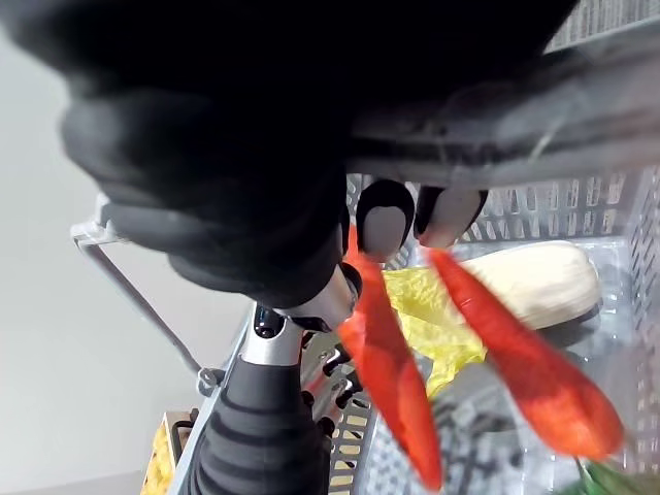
Which is further into the scene, the surface at 628,44 or the surface at 403,406?
It's the surface at 403,406.
depth of the peppers @ 387,372
It's roughly 19.7cm from the lens.
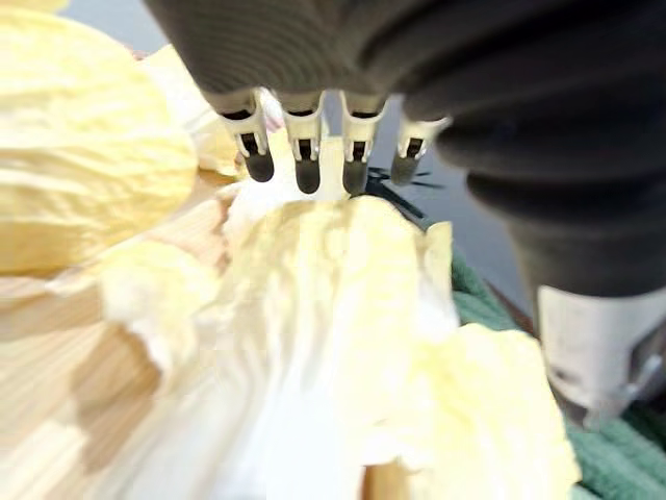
Which is further into the scene, the surface at 289,403 or the surface at 8,400?
It's the surface at 8,400.
depth of the cabbage @ 333,314
It's roughly 7.7cm from the lens.
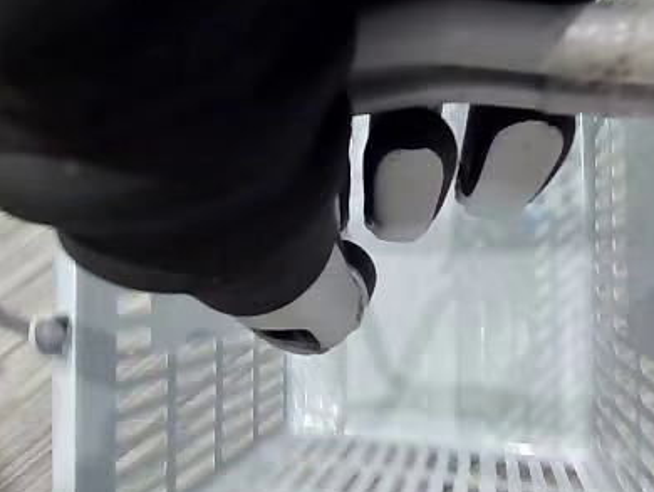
Which is further into the scene, the pale grey basket @ 186,405 or the surface at 524,298?
It's the surface at 524,298.
depth of the dull silver-grey handle @ 621,44
It's roughly 6.1cm from the lens.
